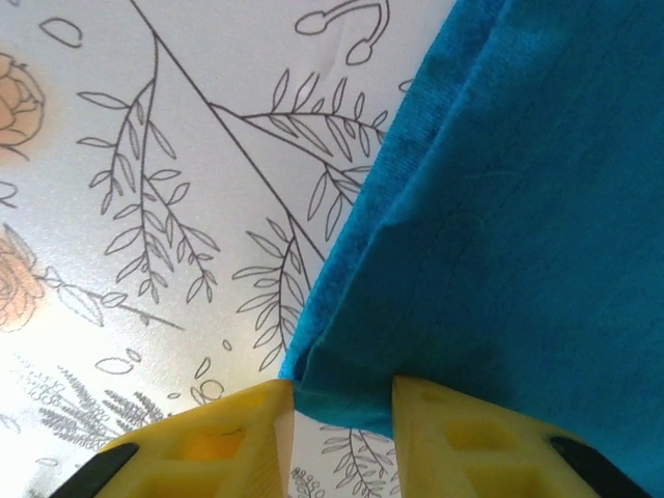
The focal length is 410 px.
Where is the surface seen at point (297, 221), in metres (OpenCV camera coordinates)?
(-0.008, -0.006, 0.080)

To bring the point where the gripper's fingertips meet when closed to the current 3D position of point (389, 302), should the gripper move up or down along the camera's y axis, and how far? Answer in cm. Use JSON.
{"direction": "up", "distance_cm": 2.3}

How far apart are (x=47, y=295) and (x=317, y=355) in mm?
61

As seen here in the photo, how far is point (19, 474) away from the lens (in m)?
0.109

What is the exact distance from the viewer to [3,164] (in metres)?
0.078

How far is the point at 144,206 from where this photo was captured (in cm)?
8.0

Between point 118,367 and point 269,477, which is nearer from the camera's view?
point 269,477

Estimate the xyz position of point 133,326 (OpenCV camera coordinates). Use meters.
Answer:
(-0.045, 0.017, 0.090)

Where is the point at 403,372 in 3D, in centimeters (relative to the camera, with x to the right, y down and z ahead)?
(1.5, 2.7, 8.9)

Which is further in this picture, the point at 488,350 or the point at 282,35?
the point at 488,350

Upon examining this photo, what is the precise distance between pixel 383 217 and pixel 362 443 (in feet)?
0.196

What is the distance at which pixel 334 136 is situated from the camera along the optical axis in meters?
0.074

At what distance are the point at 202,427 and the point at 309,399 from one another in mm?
28

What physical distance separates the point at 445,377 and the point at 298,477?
0.162ft

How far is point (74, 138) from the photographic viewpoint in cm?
7.5

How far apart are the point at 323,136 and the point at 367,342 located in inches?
1.71

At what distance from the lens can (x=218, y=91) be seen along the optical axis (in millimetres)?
72

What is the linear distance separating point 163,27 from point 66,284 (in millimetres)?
57

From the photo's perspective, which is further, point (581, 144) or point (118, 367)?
point (118, 367)

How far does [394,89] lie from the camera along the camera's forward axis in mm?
71

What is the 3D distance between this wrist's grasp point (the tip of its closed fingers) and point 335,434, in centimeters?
1.4

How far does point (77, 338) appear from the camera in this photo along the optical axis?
0.302 feet

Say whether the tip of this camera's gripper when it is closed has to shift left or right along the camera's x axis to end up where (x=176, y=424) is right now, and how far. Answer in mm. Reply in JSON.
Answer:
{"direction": "left", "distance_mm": 30}

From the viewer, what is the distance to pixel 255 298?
8.7 cm

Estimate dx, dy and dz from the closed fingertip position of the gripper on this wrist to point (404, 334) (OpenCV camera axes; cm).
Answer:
(1.3, -1.6, -0.8)
